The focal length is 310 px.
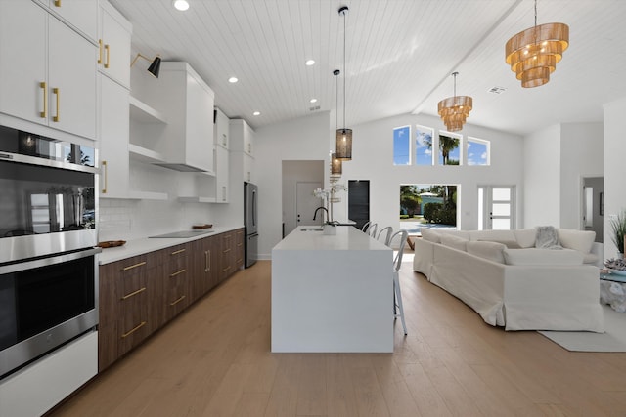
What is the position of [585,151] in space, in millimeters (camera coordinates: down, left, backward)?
(-1310, -6291, -7199)

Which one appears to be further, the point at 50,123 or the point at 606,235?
the point at 606,235

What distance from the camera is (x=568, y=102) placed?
6242 millimetres

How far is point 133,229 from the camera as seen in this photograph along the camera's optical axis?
130 inches

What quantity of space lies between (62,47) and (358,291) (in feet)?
8.24

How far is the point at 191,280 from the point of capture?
3.52 m

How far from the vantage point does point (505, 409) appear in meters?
1.79

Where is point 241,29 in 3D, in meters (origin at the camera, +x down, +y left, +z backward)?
(-1.89, 0.76, -3.29)

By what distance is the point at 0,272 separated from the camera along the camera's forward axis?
4.50 ft

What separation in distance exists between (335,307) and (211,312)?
5.55ft

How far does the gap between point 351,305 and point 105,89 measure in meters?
2.59

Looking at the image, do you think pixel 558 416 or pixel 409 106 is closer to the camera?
pixel 558 416

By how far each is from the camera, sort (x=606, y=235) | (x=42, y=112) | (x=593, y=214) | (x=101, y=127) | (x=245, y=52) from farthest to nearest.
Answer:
(x=593, y=214)
(x=606, y=235)
(x=245, y=52)
(x=101, y=127)
(x=42, y=112)

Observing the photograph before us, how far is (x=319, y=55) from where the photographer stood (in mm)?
4230

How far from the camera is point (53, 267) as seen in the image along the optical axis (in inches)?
65.7

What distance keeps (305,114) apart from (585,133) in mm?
6448

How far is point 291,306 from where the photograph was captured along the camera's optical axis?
253 cm

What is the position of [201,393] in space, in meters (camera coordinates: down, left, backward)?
(1.16, 0.70, -1.96)

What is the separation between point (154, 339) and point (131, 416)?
1111 mm

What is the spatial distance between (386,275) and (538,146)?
7969 millimetres

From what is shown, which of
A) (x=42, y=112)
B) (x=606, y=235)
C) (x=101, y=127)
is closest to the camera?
(x=42, y=112)

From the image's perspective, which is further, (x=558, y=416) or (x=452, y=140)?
(x=452, y=140)

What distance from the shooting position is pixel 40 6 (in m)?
1.63
